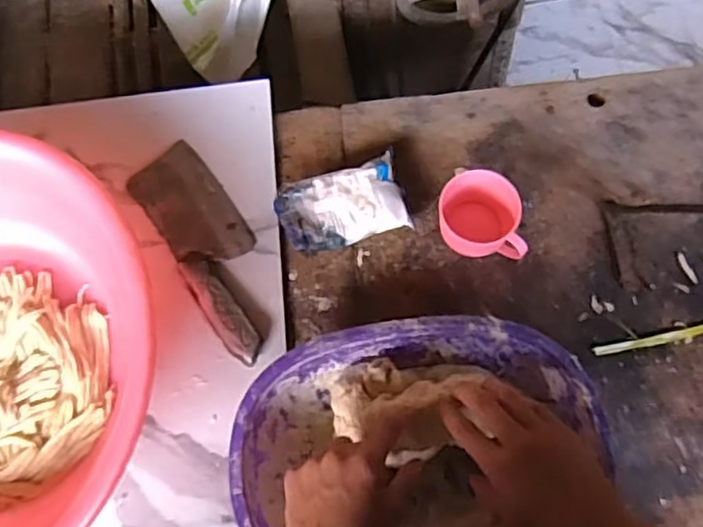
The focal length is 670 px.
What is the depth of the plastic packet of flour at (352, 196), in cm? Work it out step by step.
Edges: (280, 226), (399, 187)
Physical size: about 12.9 cm
Size in the image = sqrt((399 - 280)^2 + (226 - 187)^2) = 125 px
Depth = focal length * physical size / size in the image = 670 * 12.9 / 125 = 69.1 cm
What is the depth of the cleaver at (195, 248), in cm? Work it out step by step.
Edges: (142, 166), (258, 355)
Physical size: about 22.6 cm
Size in the image = sqrt((258 - 142)^2 + (355 - 166)^2) = 222 px
Depth = focal length * physical size / size in the image = 670 * 22.6 / 222 = 68.2 cm
